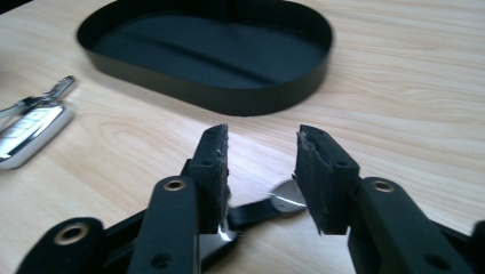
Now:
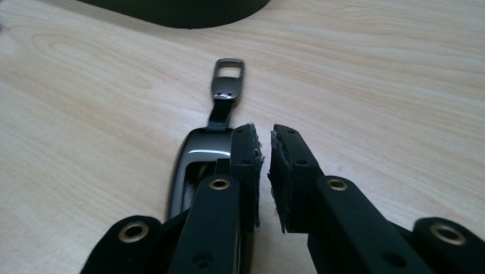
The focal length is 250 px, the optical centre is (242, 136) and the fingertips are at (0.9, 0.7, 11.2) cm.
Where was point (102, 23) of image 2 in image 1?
[161, 110]
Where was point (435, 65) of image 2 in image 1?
out of view
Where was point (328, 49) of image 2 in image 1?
[395, 141]
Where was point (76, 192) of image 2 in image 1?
out of view
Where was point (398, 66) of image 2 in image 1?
[481, 164]
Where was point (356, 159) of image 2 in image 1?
out of view
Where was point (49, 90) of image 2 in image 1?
[113, 186]
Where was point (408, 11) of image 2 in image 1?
[479, 93]
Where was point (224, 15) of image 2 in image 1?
[278, 101]
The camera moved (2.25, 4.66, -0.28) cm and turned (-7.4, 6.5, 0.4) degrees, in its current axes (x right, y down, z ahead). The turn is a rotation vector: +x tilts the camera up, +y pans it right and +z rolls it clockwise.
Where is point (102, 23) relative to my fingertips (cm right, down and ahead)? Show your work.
In image 1: (161, 110)
Lens distortion: small
Corrected for the turn = (161, 110) rotated by (7.4, -6.5, -0.4) degrees = (126, 75)
Parallax in y = 75 − 23 = 52 px
Pixels from centre = 75 − 136 = -61 px
Depth = (focal length × move down − pixels from centre × move ahead) / parallax = (250 × 4.66 − (-61) × (-0.28)) / 52 = (1165 − 17.08) / 52 = 1147.92 / 52 = 22.1 cm
Right of the camera ≈ -12.5 cm
Down from the camera ≈ -10.2 cm
From the fingertips = (right, down, depth) − fingertips = (-12.5, -10.2, 22.1) − (0.9, 0.7, 11.2) = (-13.4, -10.9, 10.9) cm
If I closed now, would that point be between the fingertips? no
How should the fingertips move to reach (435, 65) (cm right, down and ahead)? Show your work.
In image 1: out of view, so can't triangulate
Depth by eye ≈ 18.0 cm
Right of the camera ≈ 14.1 cm
Down from the camera ≈ -5.2 cm
From the fingertips = (right, down, depth) − fingertips = (14.1, -5.2, 18.0) − (0.9, 0.7, 11.2) = (13.2, -5.9, 6.8) cm
If I closed now, would that point be between the fingertips? no
